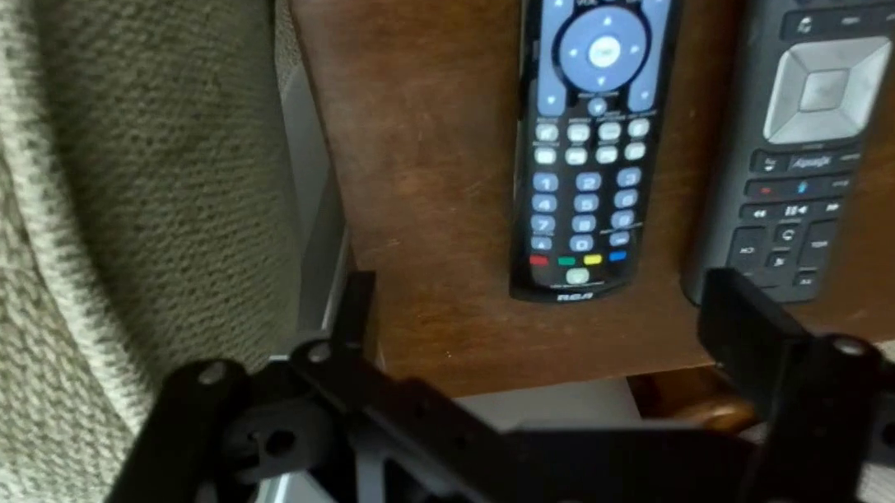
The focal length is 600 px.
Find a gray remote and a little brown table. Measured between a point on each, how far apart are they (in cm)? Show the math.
Gray remote: pixel (825, 90), depth ≈ 18.9 cm
Little brown table: pixel (425, 116), depth ≈ 21.7 cm
Offset in the image plane ≈ 12.5 cm
Depth offset = 21.7 - 18.9 = 2.8 cm
Total distance = √(offset in the image plane² + depth offset²) = √(12.5² + 2.8²) = 12.8 cm
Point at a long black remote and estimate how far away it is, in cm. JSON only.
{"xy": [589, 123], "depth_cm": 19.0}
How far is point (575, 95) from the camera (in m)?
0.186
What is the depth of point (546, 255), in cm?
21.8
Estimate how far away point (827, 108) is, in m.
0.192
